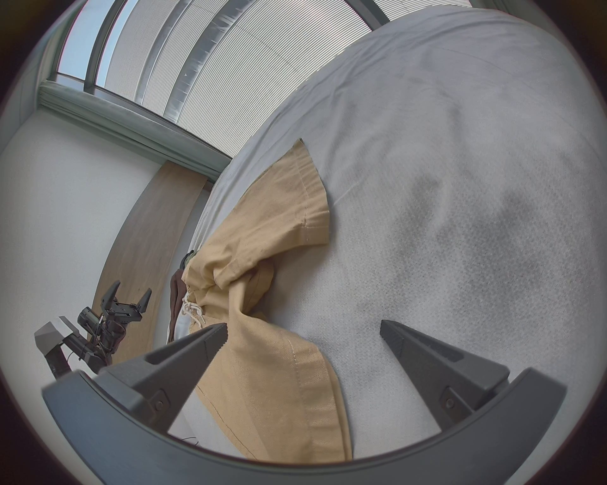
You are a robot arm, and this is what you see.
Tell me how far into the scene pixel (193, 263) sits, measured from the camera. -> About 23.0 cm.
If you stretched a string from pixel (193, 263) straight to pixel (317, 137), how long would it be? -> It comes to 27.8 cm.
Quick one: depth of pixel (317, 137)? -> 22.8 cm, roughly.
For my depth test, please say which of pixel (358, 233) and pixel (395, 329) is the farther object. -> The more distant is pixel (358, 233).
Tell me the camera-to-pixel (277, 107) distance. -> About 74.2 cm from the camera.
